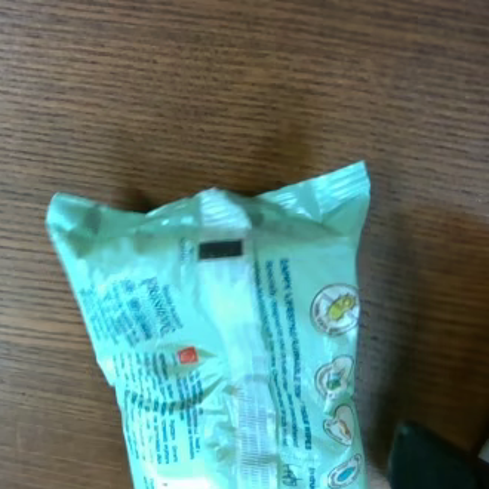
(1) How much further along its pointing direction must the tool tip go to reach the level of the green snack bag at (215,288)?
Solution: 2.8 cm
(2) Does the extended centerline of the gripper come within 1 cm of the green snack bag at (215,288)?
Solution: no
